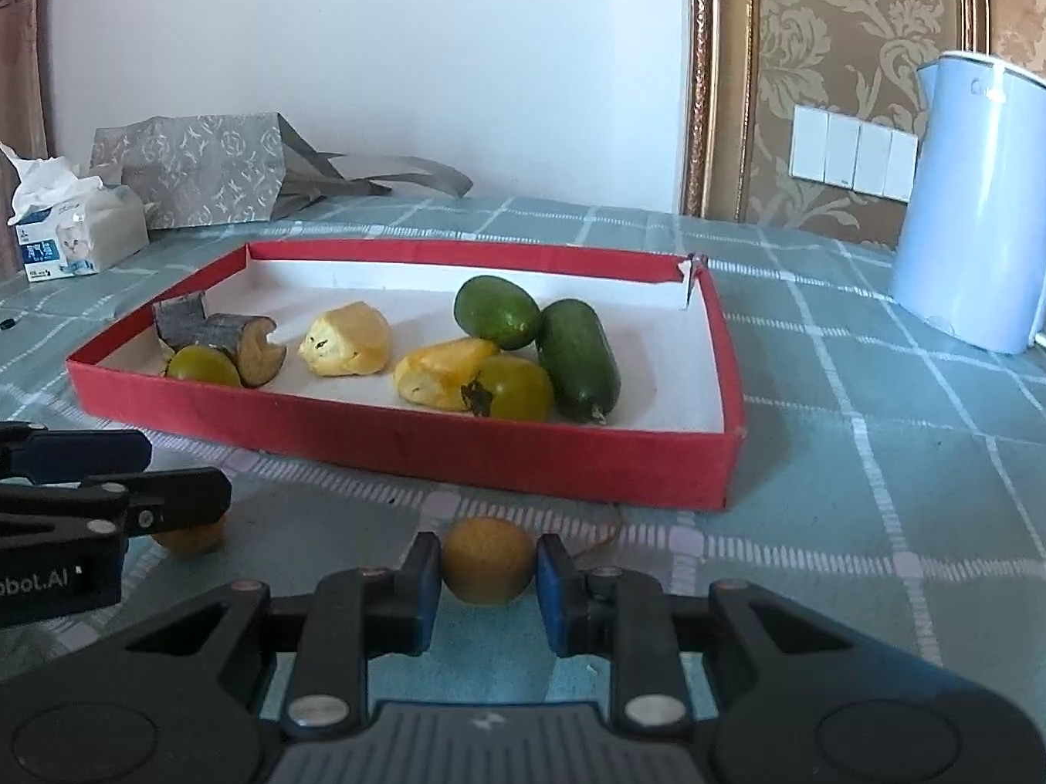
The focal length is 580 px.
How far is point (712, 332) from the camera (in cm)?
26.1
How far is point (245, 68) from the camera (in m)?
0.765
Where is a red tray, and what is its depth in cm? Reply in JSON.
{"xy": [428, 450], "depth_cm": 20.7}
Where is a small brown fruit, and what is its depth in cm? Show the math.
Position in the image: (487, 559)
Edge pixels: (489, 516), (489, 606)
Size in the image = 606 - 516 = 90 px
Physical size ≈ 2.2 cm
Distance from the camera = focal length × physical size / size in the image = 580 × 2.2 / 90 = 14.2 cm
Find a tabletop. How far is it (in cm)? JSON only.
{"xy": [891, 504], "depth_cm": 19.7}
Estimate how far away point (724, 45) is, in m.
0.524
